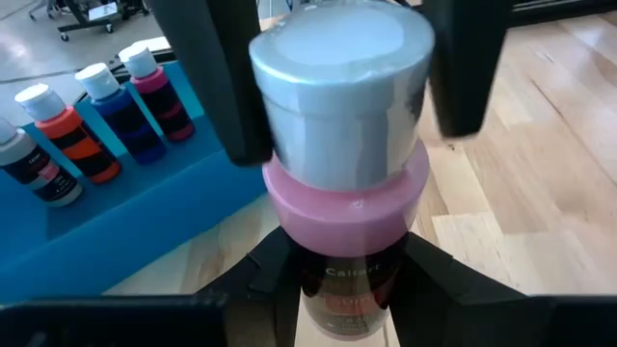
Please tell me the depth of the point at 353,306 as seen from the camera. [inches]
3.0 in
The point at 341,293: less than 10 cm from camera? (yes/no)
yes
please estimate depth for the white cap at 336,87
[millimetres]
37 mm
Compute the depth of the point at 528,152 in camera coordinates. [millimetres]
257 mm
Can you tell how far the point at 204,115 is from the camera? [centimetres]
37.8 cm
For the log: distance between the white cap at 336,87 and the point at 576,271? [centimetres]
23.0 cm
